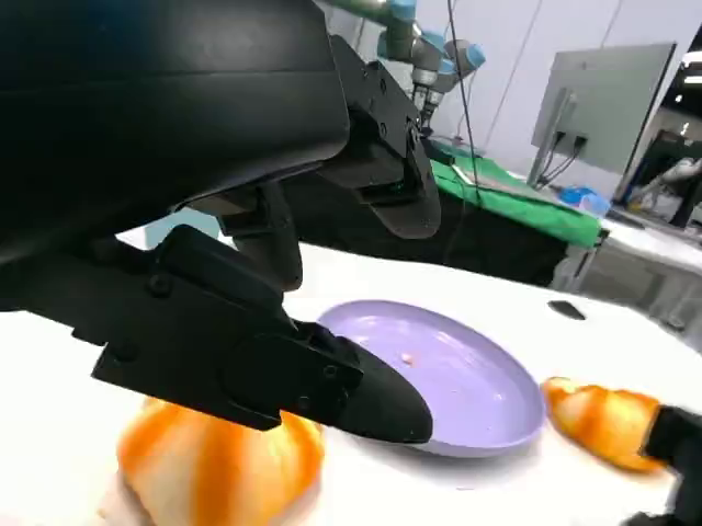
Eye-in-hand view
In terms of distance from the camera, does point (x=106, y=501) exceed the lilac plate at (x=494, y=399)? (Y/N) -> N
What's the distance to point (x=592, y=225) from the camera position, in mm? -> Roughly 972 millimeters.
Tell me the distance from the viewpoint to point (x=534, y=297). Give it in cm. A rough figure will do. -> Somewhere near 67 centimeters.
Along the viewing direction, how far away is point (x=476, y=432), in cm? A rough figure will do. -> That's 32 centimeters.
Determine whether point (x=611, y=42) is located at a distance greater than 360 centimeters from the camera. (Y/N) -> N
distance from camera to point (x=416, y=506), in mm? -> Roughly 252 millimeters from the viewpoint.
